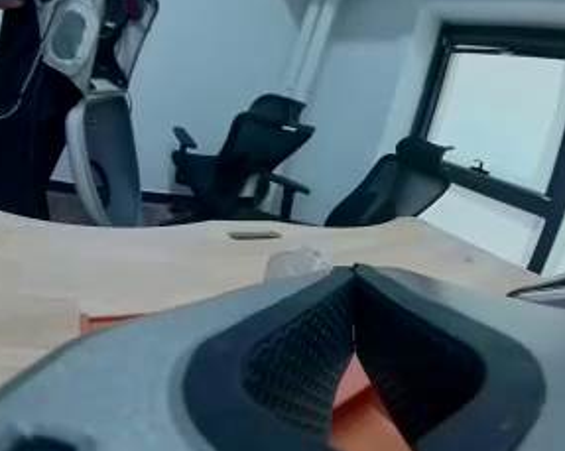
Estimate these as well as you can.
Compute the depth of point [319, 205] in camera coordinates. It's about 195.9 centimeters away.
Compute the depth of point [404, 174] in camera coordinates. It's about 134.9 centimeters away.
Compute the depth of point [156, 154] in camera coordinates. It's about 196.7 centimeters away.
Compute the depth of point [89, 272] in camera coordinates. It's about 39.5 centimeters away.
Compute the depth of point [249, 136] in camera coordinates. It's about 142.4 centimeters away.
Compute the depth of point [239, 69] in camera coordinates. It's about 193.8 centimeters away.
